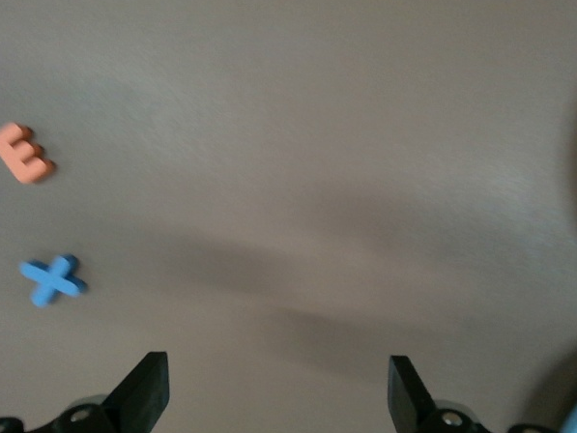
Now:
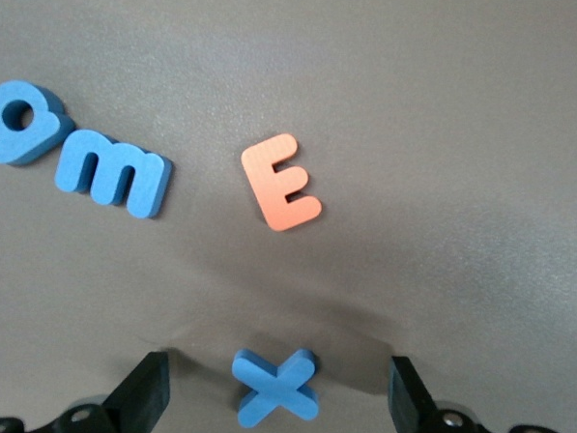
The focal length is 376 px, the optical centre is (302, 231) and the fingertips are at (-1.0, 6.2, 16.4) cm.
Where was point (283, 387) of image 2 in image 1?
[53, 277]
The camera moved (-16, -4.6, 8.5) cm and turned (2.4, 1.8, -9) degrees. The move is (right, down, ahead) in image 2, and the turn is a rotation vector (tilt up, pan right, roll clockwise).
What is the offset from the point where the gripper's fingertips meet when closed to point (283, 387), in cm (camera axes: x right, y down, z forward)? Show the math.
In image 1: (53, 277)
Lens distortion: small
With the camera's turn undone = (53, 277) rotated by (-2.4, -1.8, 9) degrees = (29, 253)
Parallax in x = 29 - 283 = -254 px
Pixels from centre = 29 - 302 = -273 px
Depth = (focal length × move right - pixels from centre × move ahead) / parallax = (376 × (-16) - (-273) × 8.5) / (-254) = (-6016 - (-2320.5)) / (-254) = -3695.5 / (-254) = 14.5 cm
Right of the camera = (x - centre x) × depth / focal length = (283 - 302) × 14.5 / 376 = -0.7 cm
Down from the camera = (y - centre y) × depth / focal length = (387 - 231) × 14.5 / 376 = 6.0 cm
From the fingertips = (right, down, depth) - fingertips = (-0.7, 6.0, 14.5) - (-1.0, 6.2, 16.4) = (0.3, -0.2, -1.9) cm
Would the fingertips close on that exact spot? yes
